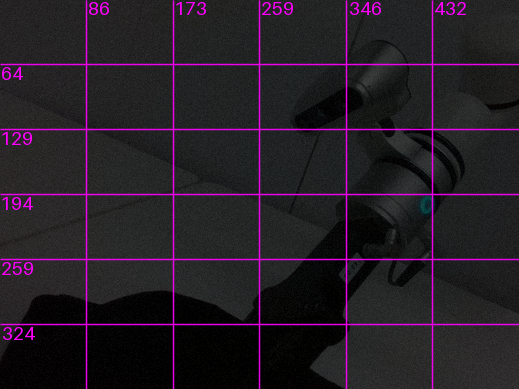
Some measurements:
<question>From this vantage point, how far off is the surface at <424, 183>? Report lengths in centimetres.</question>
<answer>39.0 cm</answer>
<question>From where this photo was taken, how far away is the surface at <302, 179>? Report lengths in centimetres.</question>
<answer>87.1 cm</answer>
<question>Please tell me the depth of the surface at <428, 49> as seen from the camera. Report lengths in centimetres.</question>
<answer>76.8 cm</answer>
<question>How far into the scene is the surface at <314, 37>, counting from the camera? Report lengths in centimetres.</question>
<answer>81.2 cm</answer>
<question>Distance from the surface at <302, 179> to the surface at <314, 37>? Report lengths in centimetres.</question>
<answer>23.8 cm</answer>
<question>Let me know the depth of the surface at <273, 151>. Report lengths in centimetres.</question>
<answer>87.6 cm</answer>
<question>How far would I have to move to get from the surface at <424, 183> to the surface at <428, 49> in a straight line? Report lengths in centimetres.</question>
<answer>45.7 cm</answer>
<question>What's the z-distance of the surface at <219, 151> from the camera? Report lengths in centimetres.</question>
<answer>90.7 cm</answer>
